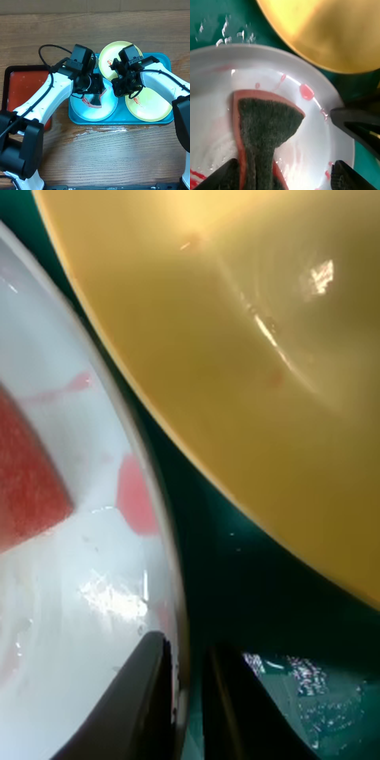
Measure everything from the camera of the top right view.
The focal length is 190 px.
Depth-wise, of the spot at x=308, y=182 and the pink sponge at x=265, y=127, the nearer is the pink sponge at x=265, y=127.
In camera coordinates, the spot at x=270, y=85 has a depth of 15.5 cm.
The estimated depth of the spot at x=373, y=26 from the camera is 17.8 cm.
The spot at x=287, y=68 is at a depth of 15.5 cm.
The Euclidean distance from the pink sponge at x=265, y=127 to the spot at x=270, y=85 measures 4.0 cm.
The Euclidean distance from the spot at x=287, y=68 to the spot at x=258, y=42 measures 3.0 cm.
In this image, the depth of the spot at x=258, y=42 is roughly 14.9 cm.
